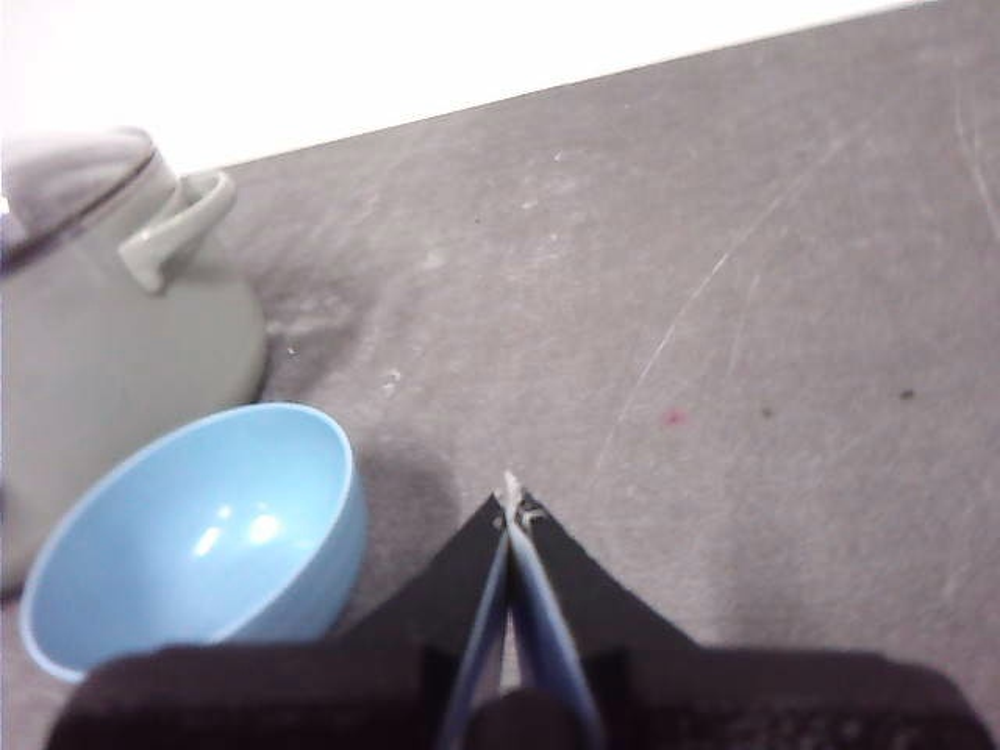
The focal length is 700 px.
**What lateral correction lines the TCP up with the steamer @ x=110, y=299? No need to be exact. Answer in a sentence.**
The arm's lateral step to align the jaws with the steamer @ x=110, y=299 is 17 cm to the left.

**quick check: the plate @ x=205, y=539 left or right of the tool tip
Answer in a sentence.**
To grasp the plate @ x=205, y=539, the jaws have to slide left.

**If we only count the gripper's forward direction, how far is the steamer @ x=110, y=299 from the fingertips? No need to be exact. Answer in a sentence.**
The axial distance from the jaws to the steamer @ x=110, y=299 is 18 cm.

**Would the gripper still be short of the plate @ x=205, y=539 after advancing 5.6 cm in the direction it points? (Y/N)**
Y

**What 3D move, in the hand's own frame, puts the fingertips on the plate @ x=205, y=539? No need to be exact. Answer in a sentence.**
In the end effector's own frame, reaching the plate @ x=205, y=539 takes a move of 13 cm to the left, 10 cm down and 14 cm forward.

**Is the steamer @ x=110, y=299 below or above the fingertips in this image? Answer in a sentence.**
The steamer @ x=110, y=299 appears above the fingertips in the image.

